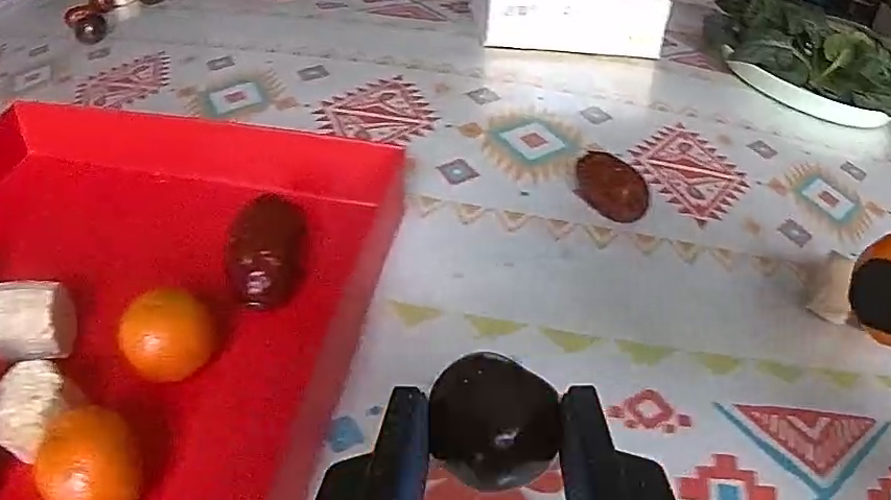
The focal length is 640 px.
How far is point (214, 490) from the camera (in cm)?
17.4
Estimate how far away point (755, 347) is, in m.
0.252
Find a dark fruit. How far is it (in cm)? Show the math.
Pixel: (495, 423)
Edge pixels: (495, 353), (495, 491)
Span in the image = 491 - 353 = 138 px
Actual span: about 2.7 cm
Depth = focal length * actual span / span in the image = 640 * 2.7 / 138 = 12.5 cm
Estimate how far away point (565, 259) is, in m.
0.283
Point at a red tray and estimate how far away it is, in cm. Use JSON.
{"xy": [248, 151], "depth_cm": 27.9}
